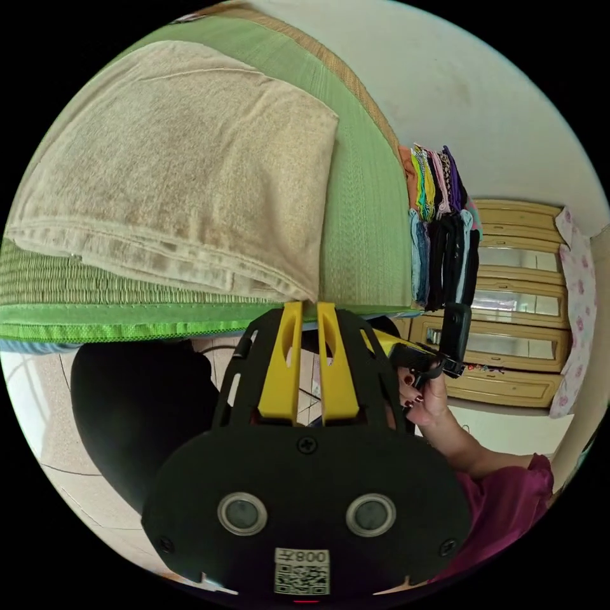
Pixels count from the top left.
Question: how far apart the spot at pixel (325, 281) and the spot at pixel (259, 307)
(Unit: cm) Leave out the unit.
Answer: 16.1

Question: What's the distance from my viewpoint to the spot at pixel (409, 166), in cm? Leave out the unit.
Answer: 106.4

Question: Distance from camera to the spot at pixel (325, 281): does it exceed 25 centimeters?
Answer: yep

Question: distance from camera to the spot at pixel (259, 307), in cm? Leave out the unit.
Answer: 24.9

